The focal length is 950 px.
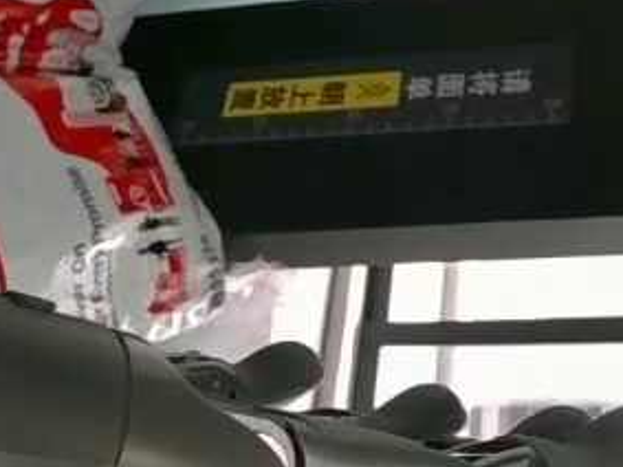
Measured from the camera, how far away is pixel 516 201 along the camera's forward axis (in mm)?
417

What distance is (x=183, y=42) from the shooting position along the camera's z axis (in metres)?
0.531

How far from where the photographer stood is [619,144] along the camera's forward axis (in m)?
0.413

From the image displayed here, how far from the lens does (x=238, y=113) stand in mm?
492

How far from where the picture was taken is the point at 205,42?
0.526 m

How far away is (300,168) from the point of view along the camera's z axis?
46.2cm

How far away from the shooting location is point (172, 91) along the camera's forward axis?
51.5 cm

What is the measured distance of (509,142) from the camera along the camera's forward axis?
1.415ft

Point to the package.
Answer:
(1,20)
